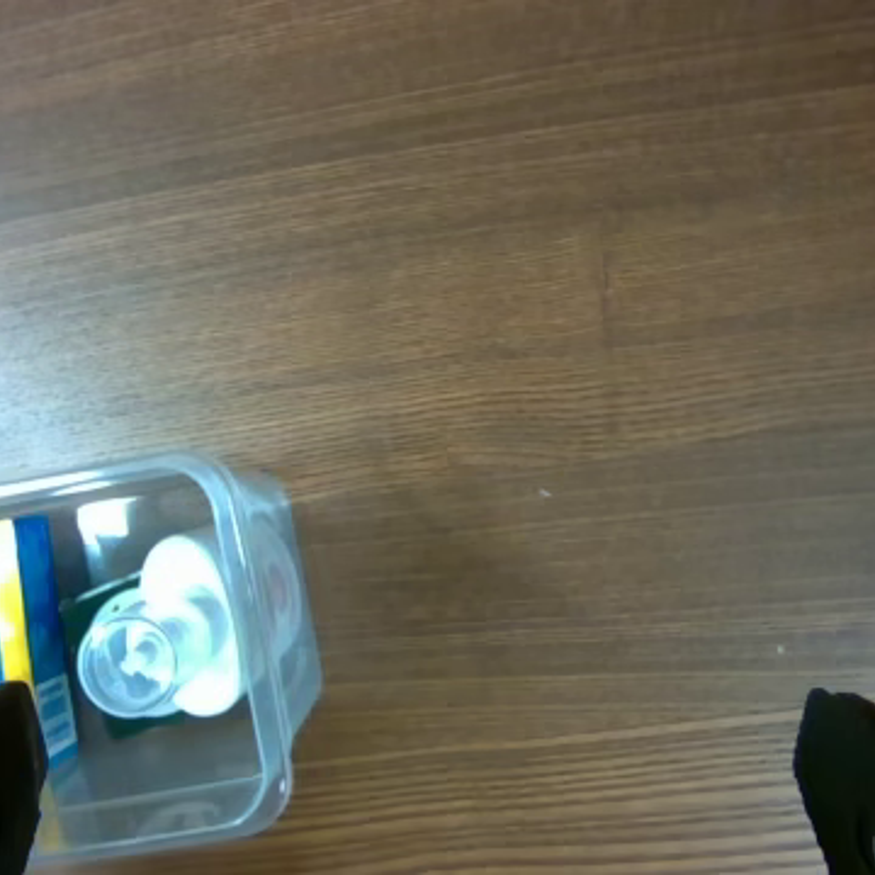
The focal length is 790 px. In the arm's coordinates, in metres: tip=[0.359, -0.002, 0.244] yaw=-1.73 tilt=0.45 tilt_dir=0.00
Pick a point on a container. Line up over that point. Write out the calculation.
Container: at (168, 781)
Spot straight below the gripper: (487, 524)
Error right in the image ≈ -0.148 m
Error up in the image ≈ -0.122 m
Image right, in the arm's axes = (cos(yaw), sin(yaw)) = (cos(-1.73), sin(-1.73)) = (-0.159, -0.987)
Image up, in the arm's axes = (-sin(yaw), cos(yaw)) = (0.987, -0.159)
Move = error right × image right + error up × image up = -0.148 × (-0.159, -0.987) + (-0.122) × (0.987, -0.159) = (-0.097, 0.165) m
Goal = tip + move = (0.359, -0.002) + (-0.097, 0.165) = (0.262, 0.163) m
Distance to move = √((-0.097)² + 0.165²) = 0.191 m
Lined up before the move (within 0.02 m)? 0.191 ≥ 0.02, so no
